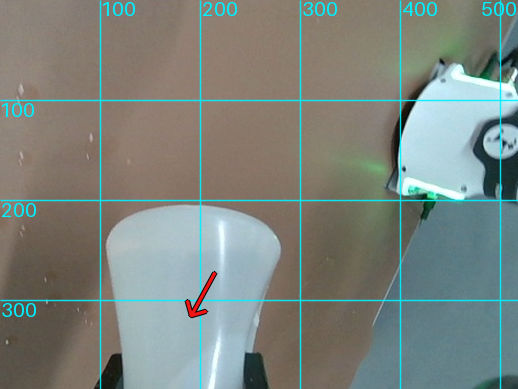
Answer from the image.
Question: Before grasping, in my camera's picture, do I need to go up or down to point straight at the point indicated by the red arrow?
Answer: up

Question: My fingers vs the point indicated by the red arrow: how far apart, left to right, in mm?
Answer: 3 mm to the right

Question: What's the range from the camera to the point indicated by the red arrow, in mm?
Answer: ~133 mm

